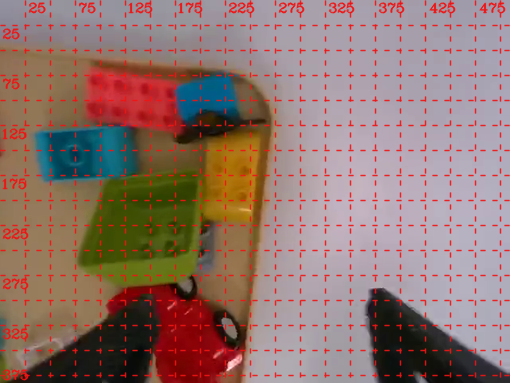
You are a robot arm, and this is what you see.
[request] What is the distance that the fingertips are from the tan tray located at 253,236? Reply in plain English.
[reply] Looks like 12.3 centimetres.
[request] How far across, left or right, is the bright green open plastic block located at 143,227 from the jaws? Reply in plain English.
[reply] Roughly 7.3 centimetres to the left for the bright green open plastic block located at 143,227.
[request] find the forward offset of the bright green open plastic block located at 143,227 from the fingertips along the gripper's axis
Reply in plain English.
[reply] 9.2 centimetres along the approach axis.
